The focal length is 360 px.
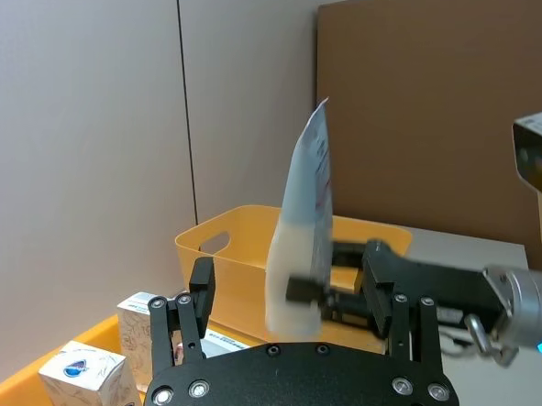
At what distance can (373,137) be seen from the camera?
0.842 metres

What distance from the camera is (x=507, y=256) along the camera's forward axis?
69.4cm

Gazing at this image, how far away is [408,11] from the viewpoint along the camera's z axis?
0.727 m

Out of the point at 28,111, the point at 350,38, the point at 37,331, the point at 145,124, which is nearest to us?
the point at 28,111

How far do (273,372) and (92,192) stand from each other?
1.251 ft

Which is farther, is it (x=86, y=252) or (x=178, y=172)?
(x=178, y=172)

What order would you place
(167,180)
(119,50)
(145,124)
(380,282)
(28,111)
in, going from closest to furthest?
(380,282), (28,111), (119,50), (145,124), (167,180)

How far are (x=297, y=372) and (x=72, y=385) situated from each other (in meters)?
0.233

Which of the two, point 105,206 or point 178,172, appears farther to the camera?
point 178,172

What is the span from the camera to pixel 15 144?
0.357m

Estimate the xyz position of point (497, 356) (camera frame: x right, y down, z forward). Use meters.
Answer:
(0.182, 0.123, 0.284)

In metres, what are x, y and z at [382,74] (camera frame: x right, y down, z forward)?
(0.248, -0.285, 0.790)

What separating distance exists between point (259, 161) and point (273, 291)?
526mm

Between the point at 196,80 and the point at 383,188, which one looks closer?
the point at 196,80

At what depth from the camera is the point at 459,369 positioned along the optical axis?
1.415 ft

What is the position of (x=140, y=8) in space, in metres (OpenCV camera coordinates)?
(-0.165, -0.247, 0.455)

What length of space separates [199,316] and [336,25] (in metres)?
0.818

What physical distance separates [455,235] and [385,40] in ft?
1.492

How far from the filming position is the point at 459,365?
43.8 cm

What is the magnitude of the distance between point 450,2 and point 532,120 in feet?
1.985

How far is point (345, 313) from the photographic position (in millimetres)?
236

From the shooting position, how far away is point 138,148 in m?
0.483

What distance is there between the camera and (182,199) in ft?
1.875
